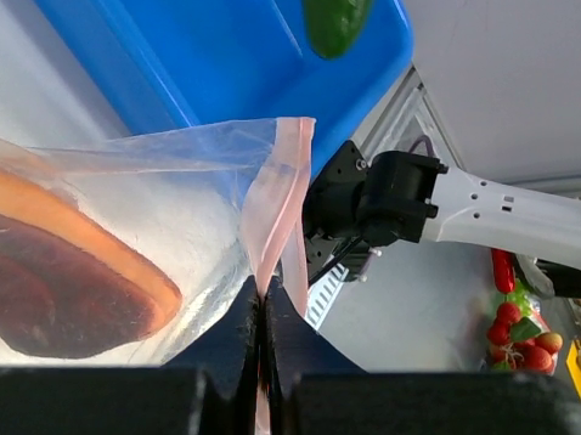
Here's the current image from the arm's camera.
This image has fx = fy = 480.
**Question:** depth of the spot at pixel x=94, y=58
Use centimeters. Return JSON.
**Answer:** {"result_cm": 36}

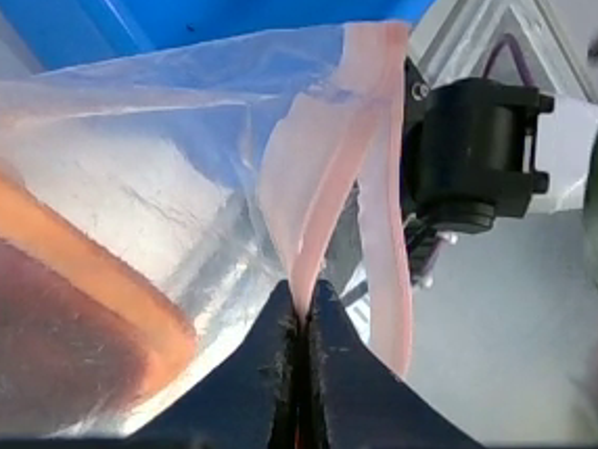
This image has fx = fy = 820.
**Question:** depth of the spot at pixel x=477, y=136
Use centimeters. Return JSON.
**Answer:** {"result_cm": 48}

